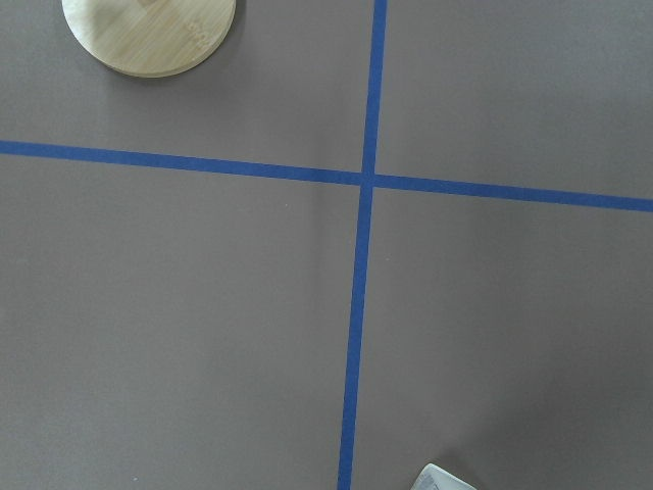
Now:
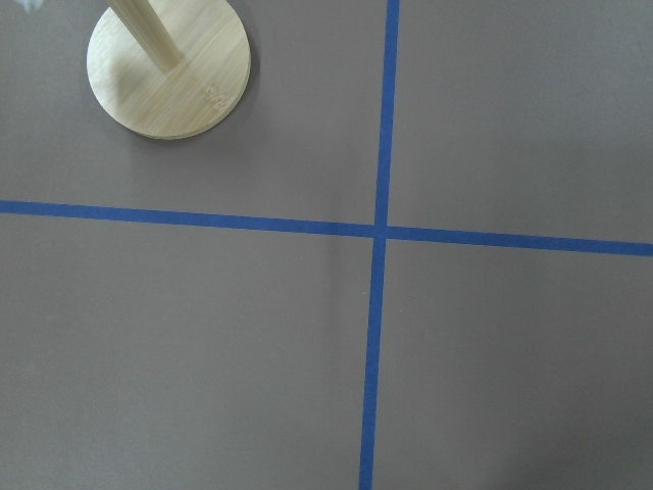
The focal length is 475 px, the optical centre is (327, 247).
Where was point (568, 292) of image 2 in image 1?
[553, 244]
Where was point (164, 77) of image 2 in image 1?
[144, 11]
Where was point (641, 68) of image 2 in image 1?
[631, 23]
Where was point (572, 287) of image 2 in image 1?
[557, 239]
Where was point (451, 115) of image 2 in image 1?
[442, 63]
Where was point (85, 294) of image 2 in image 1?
[58, 238]
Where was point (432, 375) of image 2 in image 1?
[416, 324]
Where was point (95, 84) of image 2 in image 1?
[70, 16]
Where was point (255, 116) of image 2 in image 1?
[240, 57]
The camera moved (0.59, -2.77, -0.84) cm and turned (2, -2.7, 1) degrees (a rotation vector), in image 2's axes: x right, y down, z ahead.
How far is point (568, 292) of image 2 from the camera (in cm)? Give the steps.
Same point in image 1: (553, 244)
Lens distortion: small
Corrected for the turn = (553, 244) rotated by (-2, 2.7, -1) degrees = (581, 256)
Disparity in y = 256 − 292 = -36 px
Pixels from centre = 256 − 247 = 9 px
Depth = (focal length × move down − pixels from centre × move ahead) / disparity = (475 × (-2.77) − 9 × (-0.84)) / (-36) = (-1315.75 − (-7.56)) / (-36) = -1308.19 / (-36) = 36.3 cm
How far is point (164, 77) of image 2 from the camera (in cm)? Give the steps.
Same point in image 1: (144, 11)
Lens distortion: small
Corrected for the turn = (144, 11) rotated by (-2, 2.7, -1) degrees = (168, 38)
Disparity in y = 38 − 77 = -39 px
Pixels from centre = 38 − 247 = -209 px
Depth = (focal length × move down − pixels from centre × move ahead) / disparity = (475 × (-2.77) − (-209) × (-0.84)) / (-39) = (-1315.75 − 175.56) / (-39) = -1491.31 / (-39) = 38.2 cm
